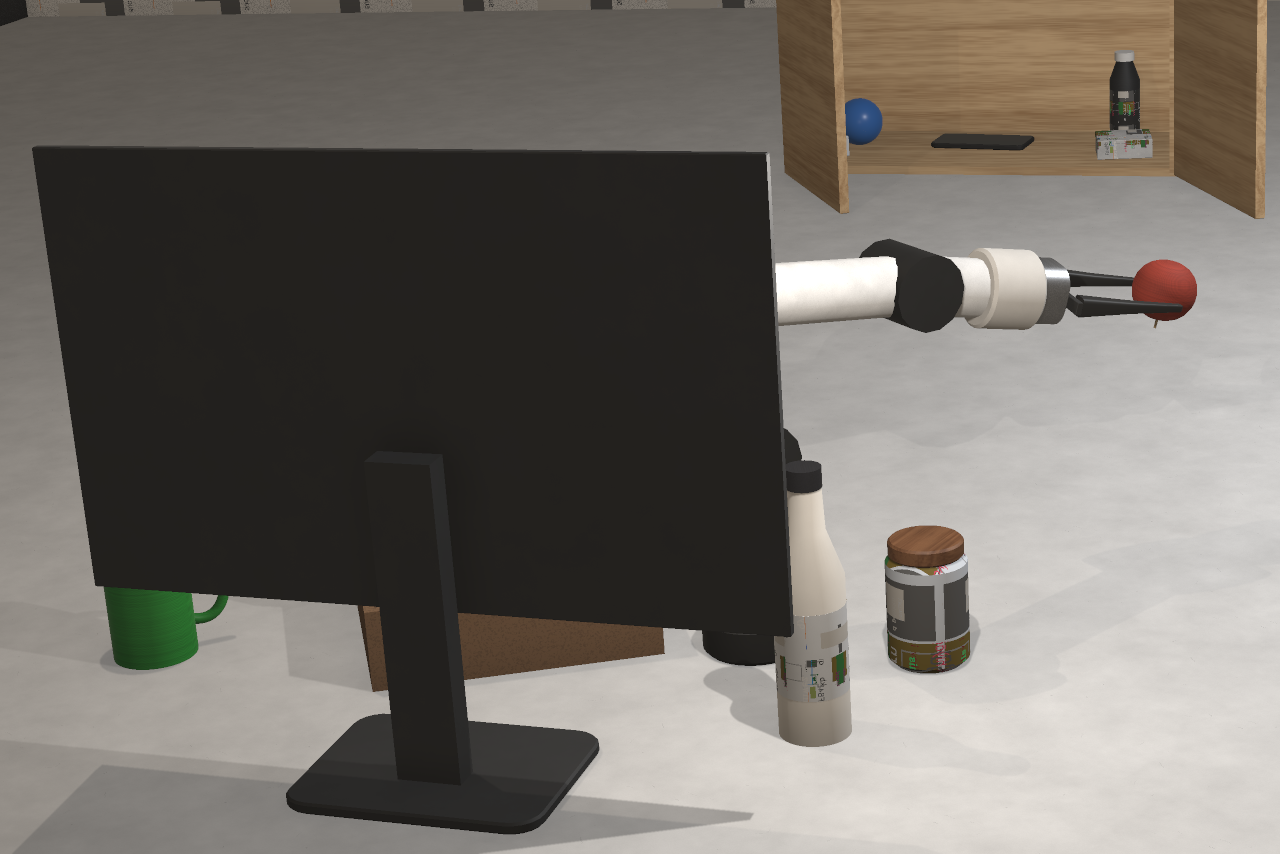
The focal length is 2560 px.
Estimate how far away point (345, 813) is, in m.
2.010
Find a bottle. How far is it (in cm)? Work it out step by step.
Location: (817, 623)
Opposite edges: (803, 460), (815, 746)
Size in pixels = √((815 - 803)² + (746 - 460)²) = 286 px
True size ≈ 23.7 cm
Depth = focal length · true size / size in pixels = 2560 · 23.7 / 286 = 212.1 cm
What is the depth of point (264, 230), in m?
1.957
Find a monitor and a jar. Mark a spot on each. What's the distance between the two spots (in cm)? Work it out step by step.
Monitor: at (429, 414), depth ≈ 196.2 cm
Jar: at (927, 599), depth ≈ 217.0 cm
Gap across the image ≈ 43.4 cm
Depth gap = 217.0 - 196.2 = 20.8 cm
Total distance = √(gap across the image² + depth gap²) = √(43.4² + 20.8²) = 48.1 cm
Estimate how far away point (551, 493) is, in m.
1.950
